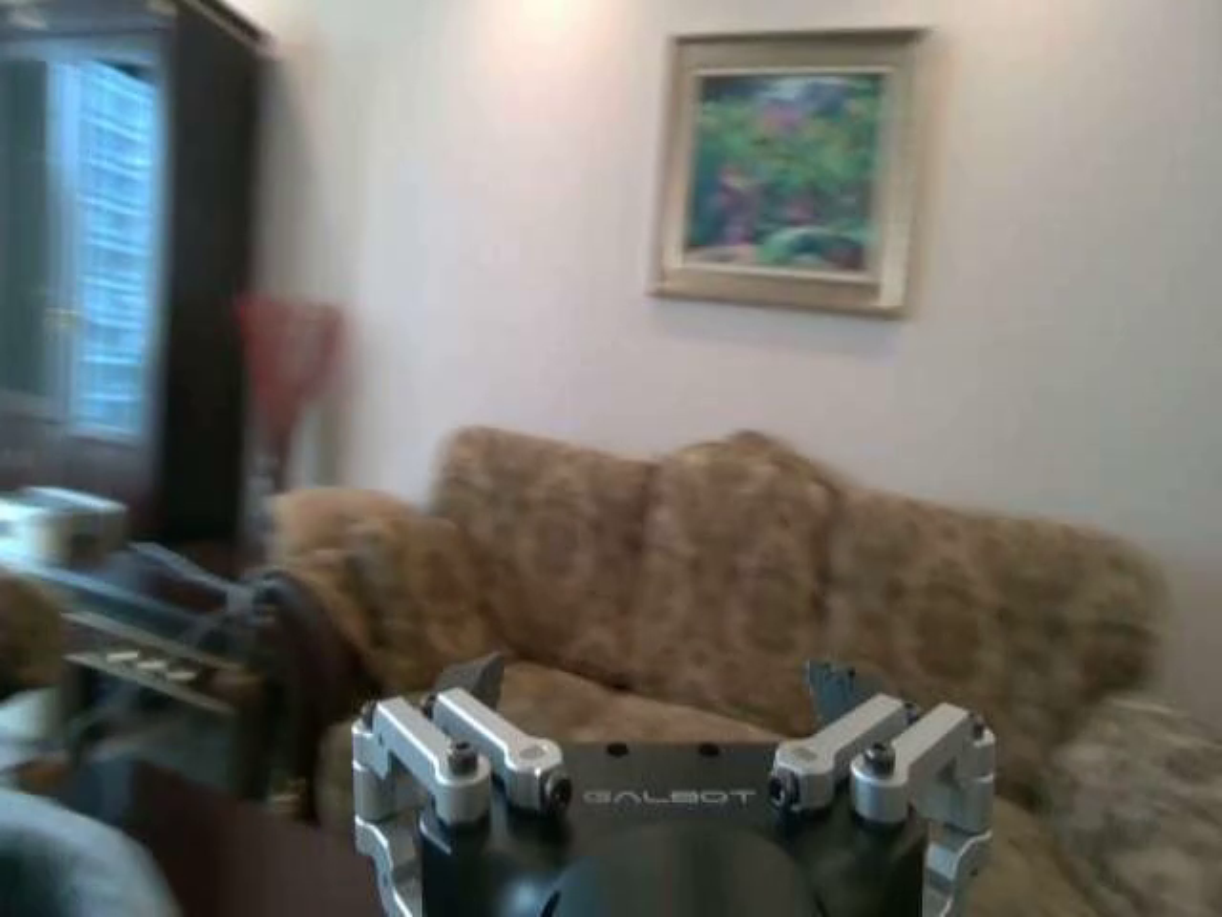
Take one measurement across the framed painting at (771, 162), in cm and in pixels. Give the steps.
Actual span ≈ 79.1 cm
Edge pixels: (667, 154), (915, 174)
Apparent span = √((915 - 667)² + (174 - 154)²) = 249 px
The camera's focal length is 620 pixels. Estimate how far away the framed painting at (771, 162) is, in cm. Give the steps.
Distance from the camera = focal length · actual span / apparent span = 620 · 79.1 / 249 = 197.0 cm
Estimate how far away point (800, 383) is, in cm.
204.6
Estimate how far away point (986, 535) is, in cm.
161.5
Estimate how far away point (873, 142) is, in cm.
194.2
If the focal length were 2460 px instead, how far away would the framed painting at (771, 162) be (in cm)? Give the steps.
Distance from the camera = focal length · actual span / apparent span = 2460 · 79.1 / 249 = 781.5 cm
